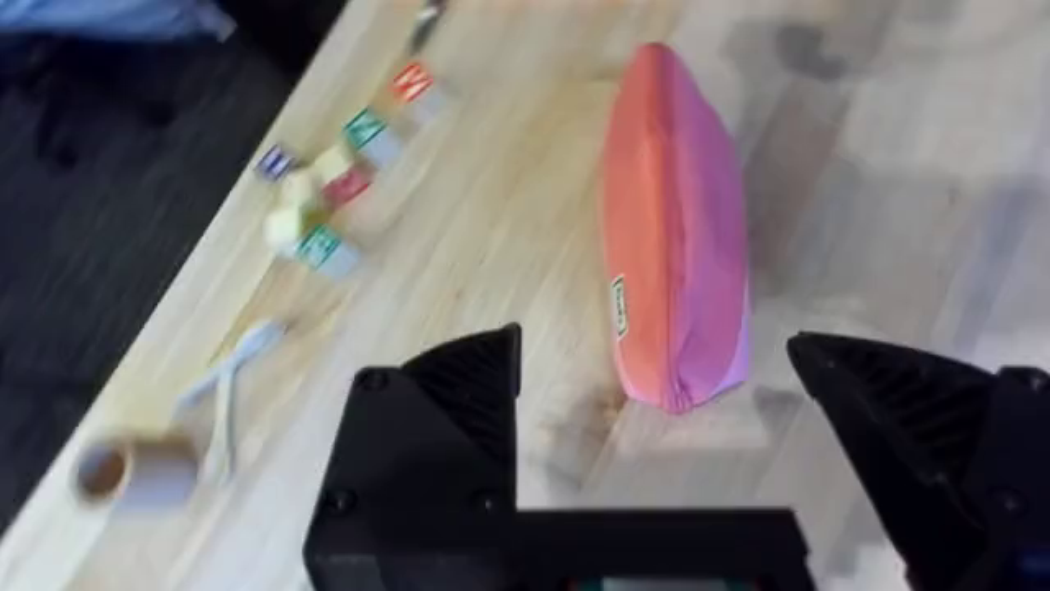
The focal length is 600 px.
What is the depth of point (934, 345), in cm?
34.7
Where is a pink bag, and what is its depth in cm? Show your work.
Location: (676, 227)
Edges: (669, 47), (680, 411)
Size in the image = √((680 - 669)² + (411 - 47)²) = 364 px
True size ≈ 21.5 cm
Depth = focal length · true size / size in the image = 600 · 21.5 / 364 = 35.4 cm
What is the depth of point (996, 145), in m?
0.369
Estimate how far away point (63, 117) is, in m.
2.141
